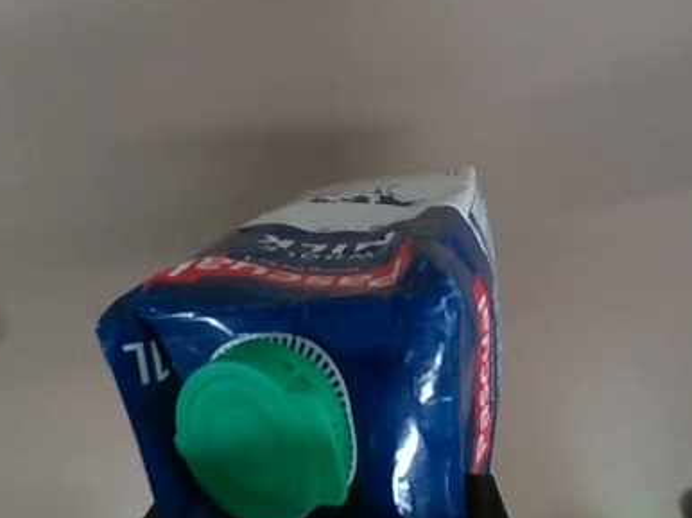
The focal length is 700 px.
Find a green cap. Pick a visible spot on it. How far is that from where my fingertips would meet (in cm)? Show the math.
Where the fingertips would meet: pixel (331, 502), depth ≈ 16.4 cm
Green cap: pixel (262, 440), depth ≈ 10.7 cm
Ahead = object depth − fingertip depth = 10.7 − 16.4 = -5.7 cm
Right of the fingertips ≈ -0.7 cm
Down from the fingertips ≈ -3.0 cm
Total distance = √(ahead² + right² + down²) = √((-5.7)² + (-0.7)² + (-3.0)²) = 6.5 cm
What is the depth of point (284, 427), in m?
0.10
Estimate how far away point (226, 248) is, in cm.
14.1
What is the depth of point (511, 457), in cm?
56.5
